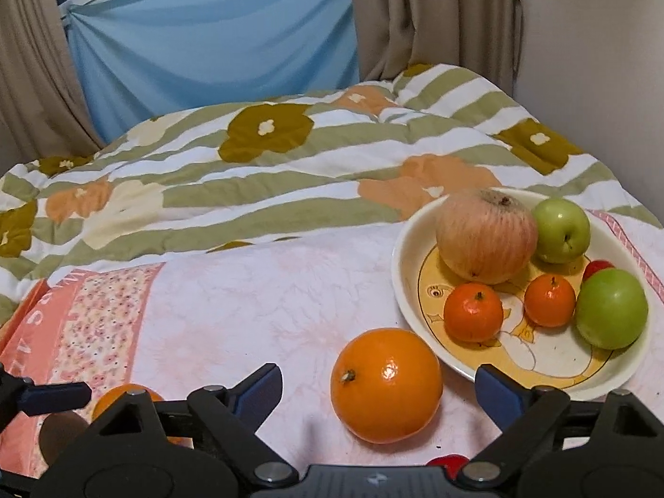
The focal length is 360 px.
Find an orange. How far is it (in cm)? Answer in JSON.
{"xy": [386, 384], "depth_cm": 16.3}
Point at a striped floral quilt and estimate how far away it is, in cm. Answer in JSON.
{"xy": [285, 159], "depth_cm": 73.8}
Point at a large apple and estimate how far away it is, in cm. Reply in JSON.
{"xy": [484, 235], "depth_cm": 21.3}
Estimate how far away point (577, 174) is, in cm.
64.9
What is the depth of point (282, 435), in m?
0.191
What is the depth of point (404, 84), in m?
1.034
